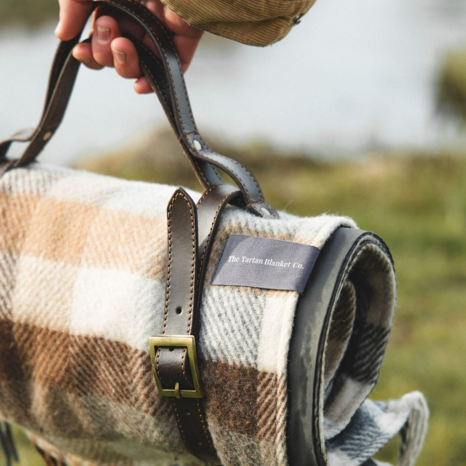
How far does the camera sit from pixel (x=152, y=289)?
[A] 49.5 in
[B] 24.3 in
[B] 24.3 in

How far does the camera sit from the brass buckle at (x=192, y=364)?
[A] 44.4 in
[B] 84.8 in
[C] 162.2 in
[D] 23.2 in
[D] 23.2 in

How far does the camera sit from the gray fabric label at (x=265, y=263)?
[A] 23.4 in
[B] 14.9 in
[A] 23.4 in

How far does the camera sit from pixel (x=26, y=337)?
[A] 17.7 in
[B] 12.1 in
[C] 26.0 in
[C] 26.0 in

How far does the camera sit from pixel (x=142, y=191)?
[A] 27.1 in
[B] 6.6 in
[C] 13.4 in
[A] 27.1 in

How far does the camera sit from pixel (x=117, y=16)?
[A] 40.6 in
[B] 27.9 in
[B] 27.9 in

